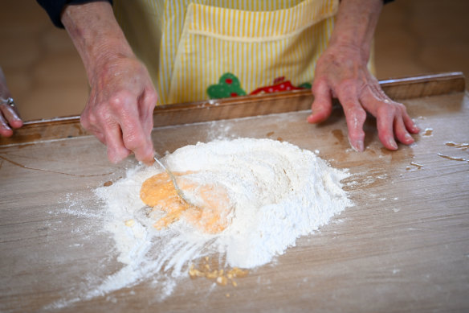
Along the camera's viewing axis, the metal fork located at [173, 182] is 88.2 cm out.
